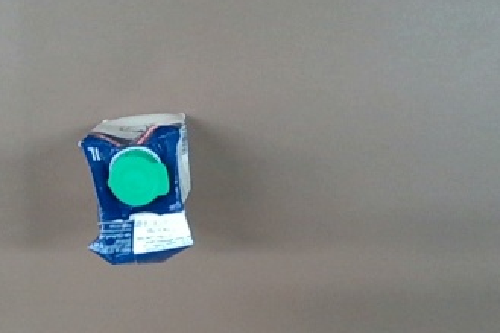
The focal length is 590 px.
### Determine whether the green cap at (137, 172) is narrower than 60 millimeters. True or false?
True

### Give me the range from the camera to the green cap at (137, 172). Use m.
0.332

